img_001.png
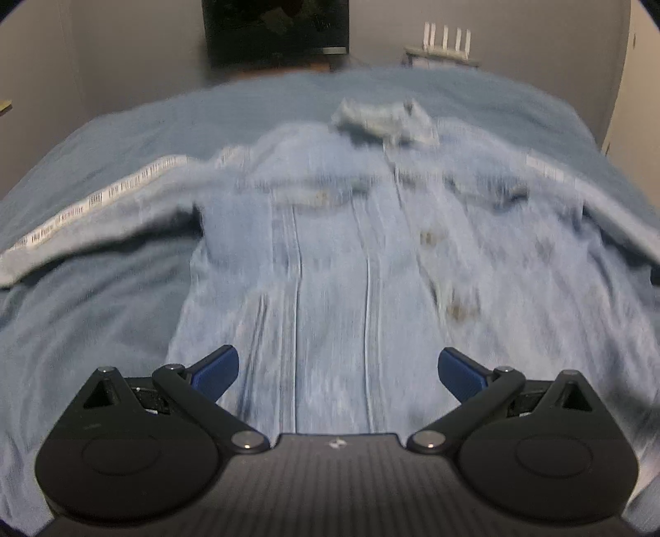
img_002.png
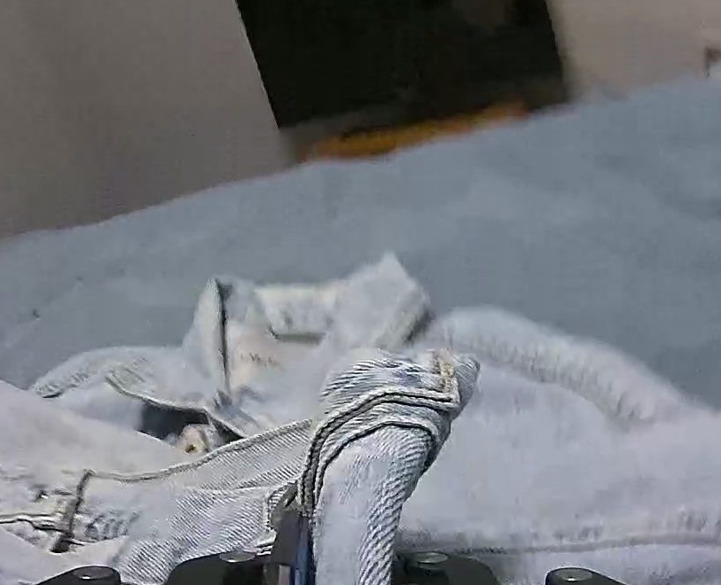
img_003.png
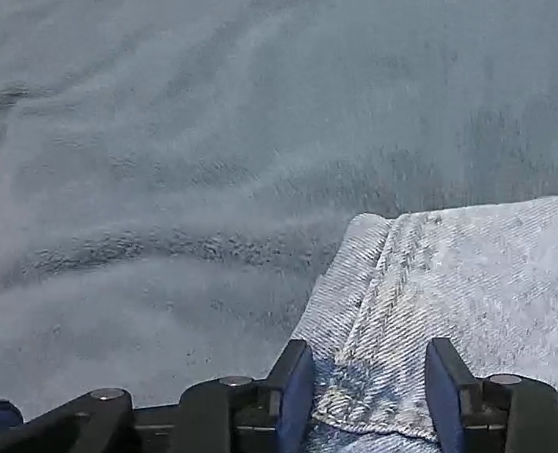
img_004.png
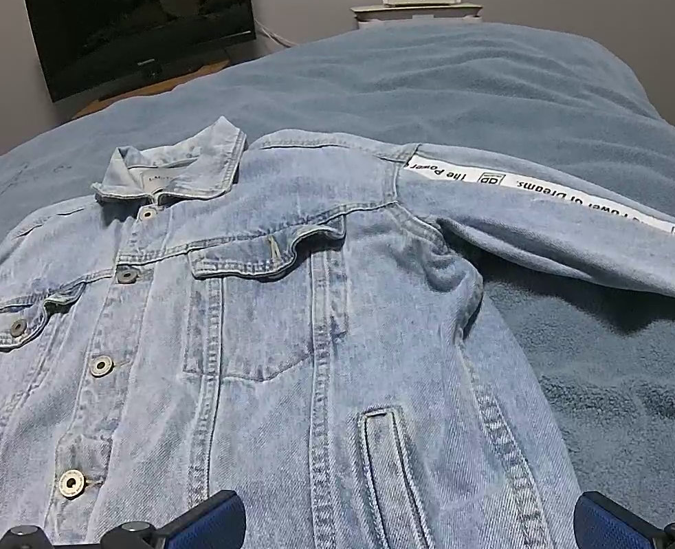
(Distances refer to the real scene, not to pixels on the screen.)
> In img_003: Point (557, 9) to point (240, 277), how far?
about 19.5 cm
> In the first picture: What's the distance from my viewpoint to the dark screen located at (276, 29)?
about 137.8 cm
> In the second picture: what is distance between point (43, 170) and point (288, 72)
about 123.5 cm
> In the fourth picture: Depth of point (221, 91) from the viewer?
about 80.7 cm
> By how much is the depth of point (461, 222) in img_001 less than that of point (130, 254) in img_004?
5.3 cm
